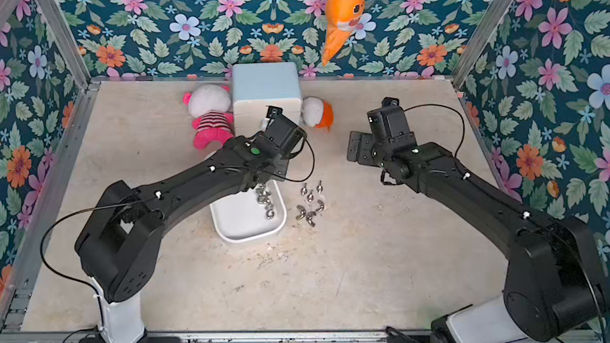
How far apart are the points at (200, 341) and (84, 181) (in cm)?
48.6
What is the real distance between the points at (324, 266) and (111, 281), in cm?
53.5
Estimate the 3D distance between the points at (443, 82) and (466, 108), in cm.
10.5
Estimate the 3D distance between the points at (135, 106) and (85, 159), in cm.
21.2
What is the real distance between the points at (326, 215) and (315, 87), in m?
0.430
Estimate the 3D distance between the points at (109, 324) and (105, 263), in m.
0.165
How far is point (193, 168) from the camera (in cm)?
57.1
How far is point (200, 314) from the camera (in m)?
0.811
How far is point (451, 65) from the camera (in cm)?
123.3
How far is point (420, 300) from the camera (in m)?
0.822
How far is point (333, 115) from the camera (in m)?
1.139
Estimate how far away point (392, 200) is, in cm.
97.0
